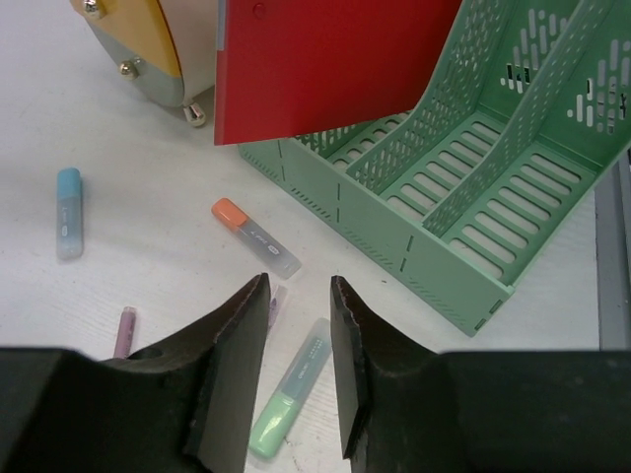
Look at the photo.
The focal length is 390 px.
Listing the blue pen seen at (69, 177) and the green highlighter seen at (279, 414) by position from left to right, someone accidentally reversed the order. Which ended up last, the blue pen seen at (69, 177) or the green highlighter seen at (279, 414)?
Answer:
the blue pen
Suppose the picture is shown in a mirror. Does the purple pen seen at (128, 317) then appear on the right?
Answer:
yes
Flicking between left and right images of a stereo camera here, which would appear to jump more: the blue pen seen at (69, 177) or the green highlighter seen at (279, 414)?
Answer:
the green highlighter
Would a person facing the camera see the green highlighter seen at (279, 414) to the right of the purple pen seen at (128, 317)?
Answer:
no
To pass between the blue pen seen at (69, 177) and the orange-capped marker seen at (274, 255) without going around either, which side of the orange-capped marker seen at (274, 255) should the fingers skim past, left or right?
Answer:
left
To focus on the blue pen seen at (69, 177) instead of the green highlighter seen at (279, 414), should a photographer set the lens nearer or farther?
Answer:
farther
